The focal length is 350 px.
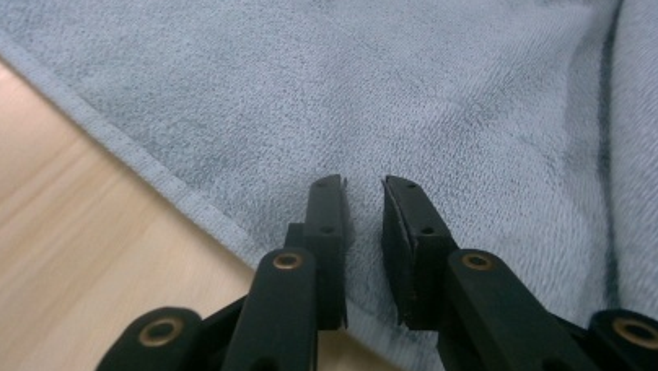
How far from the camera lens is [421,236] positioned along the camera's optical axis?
0.074m

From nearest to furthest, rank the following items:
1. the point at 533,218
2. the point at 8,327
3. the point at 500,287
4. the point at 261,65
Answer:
the point at 500,287 → the point at 8,327 → the point at 533,218 → the point at 261,65

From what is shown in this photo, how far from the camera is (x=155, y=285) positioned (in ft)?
0.354

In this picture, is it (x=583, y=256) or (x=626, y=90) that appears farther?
(x=626, y=90)

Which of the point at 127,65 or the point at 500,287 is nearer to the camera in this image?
the point at 500,287

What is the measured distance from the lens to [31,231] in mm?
107

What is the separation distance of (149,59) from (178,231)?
0.078 metres

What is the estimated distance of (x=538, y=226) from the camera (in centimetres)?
11.7

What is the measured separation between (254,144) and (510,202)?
3.56 inches

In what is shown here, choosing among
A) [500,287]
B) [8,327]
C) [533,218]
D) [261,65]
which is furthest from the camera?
[261,65]

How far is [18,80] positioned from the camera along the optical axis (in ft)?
0.386

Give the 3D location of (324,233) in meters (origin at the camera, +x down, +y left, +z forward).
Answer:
(0.011, 0.001, 0.078)

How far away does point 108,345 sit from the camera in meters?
0.097

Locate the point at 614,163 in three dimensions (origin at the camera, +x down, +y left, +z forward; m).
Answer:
(-0.008, -0.107, 0.131)

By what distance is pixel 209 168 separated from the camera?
11.1cm

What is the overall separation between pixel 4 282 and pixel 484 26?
0.221m

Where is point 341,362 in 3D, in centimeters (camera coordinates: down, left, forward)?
(4.5, -0.3, 9.0)

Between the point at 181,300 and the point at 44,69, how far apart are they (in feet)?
0.318

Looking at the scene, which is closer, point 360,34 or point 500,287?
point 500,287

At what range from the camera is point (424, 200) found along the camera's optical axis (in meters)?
0.088

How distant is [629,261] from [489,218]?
39mm

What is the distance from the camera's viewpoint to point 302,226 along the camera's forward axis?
8.8 cm

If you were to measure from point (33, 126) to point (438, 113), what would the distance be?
13.9 cm
